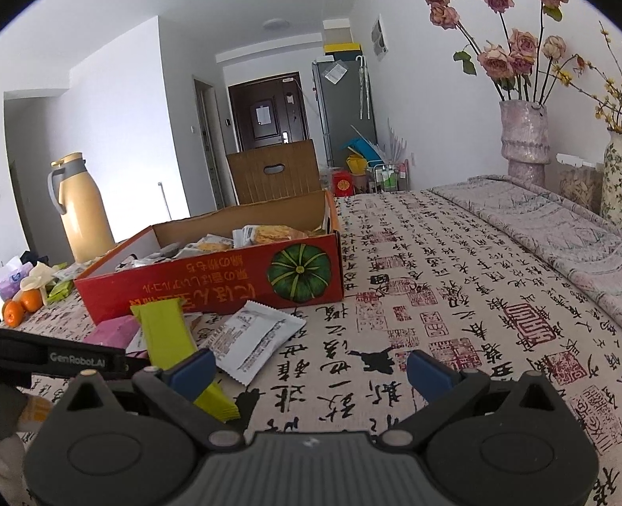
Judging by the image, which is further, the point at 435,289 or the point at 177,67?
the point at 177,67

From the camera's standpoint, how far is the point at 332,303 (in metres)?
0.281

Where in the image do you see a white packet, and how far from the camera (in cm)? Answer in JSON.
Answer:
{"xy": [260, 337], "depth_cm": 22.7}

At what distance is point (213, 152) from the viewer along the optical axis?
3.723 metres

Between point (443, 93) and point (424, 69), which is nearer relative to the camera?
point (443, 93)

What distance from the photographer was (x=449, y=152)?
1256mm

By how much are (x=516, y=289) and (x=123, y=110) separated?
3.352 m

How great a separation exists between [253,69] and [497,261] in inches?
194.01

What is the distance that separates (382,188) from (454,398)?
6.652 ft

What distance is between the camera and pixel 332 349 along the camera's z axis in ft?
0.713

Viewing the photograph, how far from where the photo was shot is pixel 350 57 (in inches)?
103.64

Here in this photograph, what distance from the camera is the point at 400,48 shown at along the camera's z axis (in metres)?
1.499

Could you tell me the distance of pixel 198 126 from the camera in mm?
3128

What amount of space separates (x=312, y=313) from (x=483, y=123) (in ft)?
3.399

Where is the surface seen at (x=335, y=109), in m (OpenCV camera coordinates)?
(0.248, -1.506, 2.814)

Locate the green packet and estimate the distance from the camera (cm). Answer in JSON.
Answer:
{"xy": [165, 333], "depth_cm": 18.2}

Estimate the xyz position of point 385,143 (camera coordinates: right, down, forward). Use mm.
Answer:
(681, -1030, 2554)

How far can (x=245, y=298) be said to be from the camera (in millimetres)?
279

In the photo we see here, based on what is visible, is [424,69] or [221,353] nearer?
[221,353]
